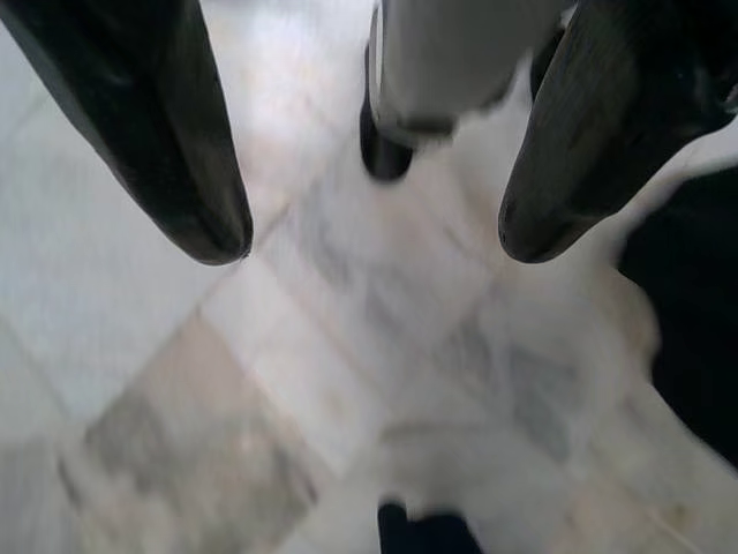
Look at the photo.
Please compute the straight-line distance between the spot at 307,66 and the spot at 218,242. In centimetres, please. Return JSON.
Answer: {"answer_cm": 57.1}
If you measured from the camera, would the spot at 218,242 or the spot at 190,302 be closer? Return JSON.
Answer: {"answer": "spot at 218,242"}
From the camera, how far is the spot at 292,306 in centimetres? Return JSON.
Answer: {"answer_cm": 60.1}
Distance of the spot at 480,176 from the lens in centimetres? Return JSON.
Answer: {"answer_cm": 61.1}
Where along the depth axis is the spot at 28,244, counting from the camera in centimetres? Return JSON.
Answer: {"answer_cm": 57.5}
